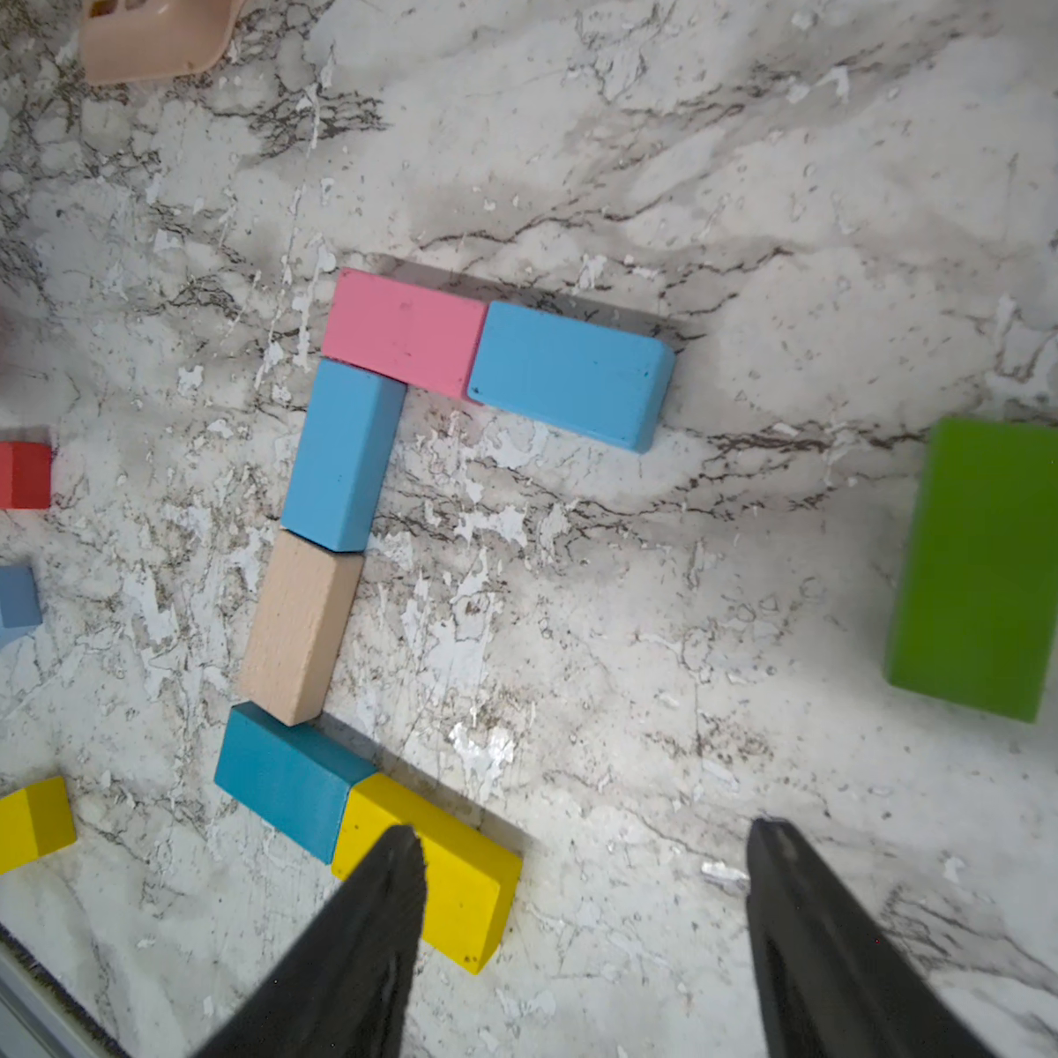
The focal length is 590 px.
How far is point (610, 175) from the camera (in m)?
0.18
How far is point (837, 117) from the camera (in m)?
0.16
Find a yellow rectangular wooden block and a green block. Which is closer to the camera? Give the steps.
Yellow rectangular wooden block: pixel (18, 828), depth ≈ 26.7 cm
Green block: pixel (1005, 475), depth ≈ 13.2 cm
Depths: 13.2 < 26.7
Closer to the camera: green block
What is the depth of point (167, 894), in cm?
25.1
